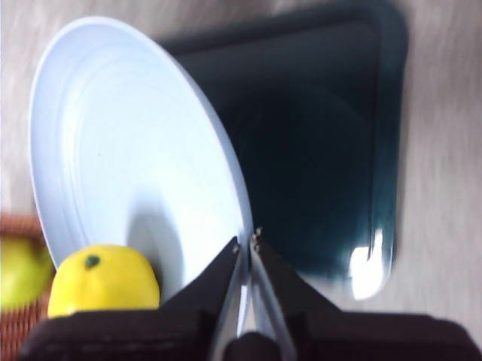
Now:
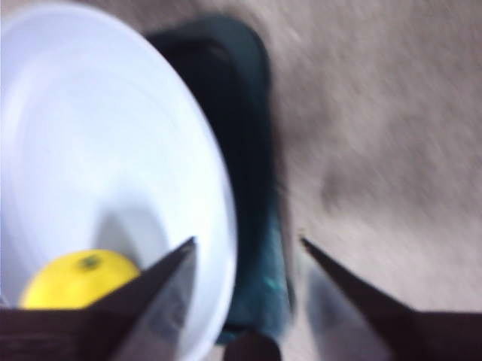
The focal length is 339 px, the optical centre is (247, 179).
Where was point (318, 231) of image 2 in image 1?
[431, 191]
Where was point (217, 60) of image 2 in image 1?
[362, 37]
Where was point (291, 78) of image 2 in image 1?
[428, 57]
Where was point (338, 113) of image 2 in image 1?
[468, 89]
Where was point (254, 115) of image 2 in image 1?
[389, 85]
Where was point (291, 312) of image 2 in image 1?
[391, 260]
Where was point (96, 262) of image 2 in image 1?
moved
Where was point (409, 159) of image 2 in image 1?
out of view
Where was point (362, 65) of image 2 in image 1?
out of view
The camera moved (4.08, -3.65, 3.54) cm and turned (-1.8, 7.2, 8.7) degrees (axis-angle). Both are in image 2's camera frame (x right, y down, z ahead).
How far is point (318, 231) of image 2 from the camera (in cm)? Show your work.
Match in image 1: (431, 191)
Lens distortion: small
With the camera's turn undone = (431, 191) rotated by (1.8, -7.2, -8.7) degrees = (378, 157)
Shift in y = 157 − 231 = -74 px
Pixels from centre = 157 − 179 = -22 px
Depth = (focal length × move down − pixels from centre × move ahead) / shift = (339 × (-3.65) − (-22) × 3.54) / (-74) = (-1237.35 − (-77.88)) / (-74) = -1159.47 / (-74) = 15.7 cm
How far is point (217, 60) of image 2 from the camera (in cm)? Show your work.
Match in image 1: (362, 37)
Lens distortion: small
With the camera's turn undone = (362, 37) rotated by (1.8, -7.2, -8.7) degrees = (295, 16)
Shift in x = 295 − 217 = 78 px
Pixels from centre = 295 − 247 = 48 px
Depth = (focal length × move right − pixels from centre × move ahead) / shift = (339 × 4.08 − 48 × 3.54) / 78 = (1383.12 − 169.92) / 78 = 1213.2 / 78 = 15.6 cm
